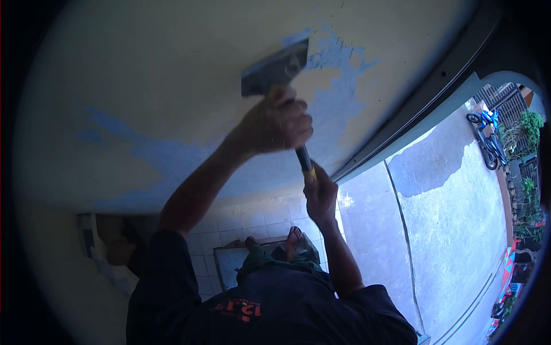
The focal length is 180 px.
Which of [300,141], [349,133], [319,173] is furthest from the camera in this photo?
[349,133]

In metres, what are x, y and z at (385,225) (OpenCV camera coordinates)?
(1.512, 0.847, 2.175)

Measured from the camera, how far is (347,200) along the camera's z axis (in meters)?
2.253

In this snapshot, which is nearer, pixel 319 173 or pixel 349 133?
pixel 319 173

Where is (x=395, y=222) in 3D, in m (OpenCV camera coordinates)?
(1.733, 0.837, 2.202)

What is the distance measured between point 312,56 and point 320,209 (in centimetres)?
27.4

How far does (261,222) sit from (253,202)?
0.927 feet

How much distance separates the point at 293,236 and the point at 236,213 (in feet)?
3.486

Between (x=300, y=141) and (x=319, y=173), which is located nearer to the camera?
(x=300, y=141)

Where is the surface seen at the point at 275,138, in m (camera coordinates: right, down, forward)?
(-0.009, -0.038, 0.228)

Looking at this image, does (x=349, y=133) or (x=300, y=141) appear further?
(x=349, y=133)

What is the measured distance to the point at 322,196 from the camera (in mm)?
331

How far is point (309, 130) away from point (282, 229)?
6.282 ft

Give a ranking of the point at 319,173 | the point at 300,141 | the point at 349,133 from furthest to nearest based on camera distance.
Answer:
the point at 349,133 → the point at 319,173 → the point at 300,141

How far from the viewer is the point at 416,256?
2213 millimetres

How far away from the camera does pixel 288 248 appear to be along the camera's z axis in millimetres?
1253

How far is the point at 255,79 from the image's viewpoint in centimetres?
20.6

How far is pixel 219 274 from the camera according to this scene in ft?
4.510

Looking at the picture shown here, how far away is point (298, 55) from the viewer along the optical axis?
0.182 metres

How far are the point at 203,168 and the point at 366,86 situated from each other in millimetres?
344

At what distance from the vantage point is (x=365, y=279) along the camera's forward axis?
2.065 m

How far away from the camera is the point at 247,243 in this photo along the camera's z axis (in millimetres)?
1375

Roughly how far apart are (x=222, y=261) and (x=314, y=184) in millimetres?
1501
